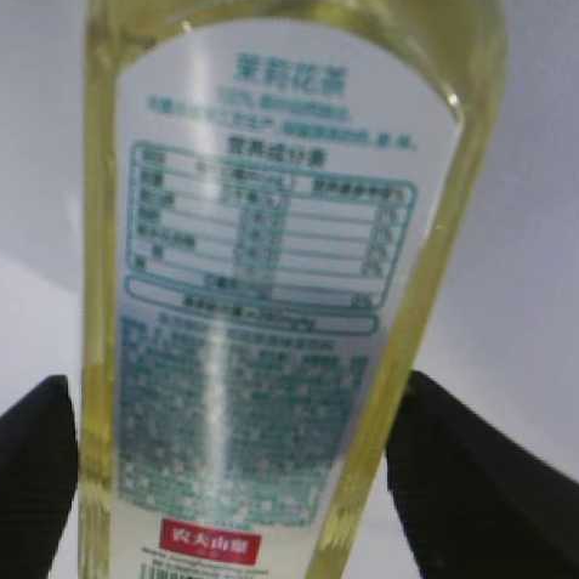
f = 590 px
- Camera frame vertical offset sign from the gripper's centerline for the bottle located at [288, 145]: up
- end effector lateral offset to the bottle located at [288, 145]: right 0.007m
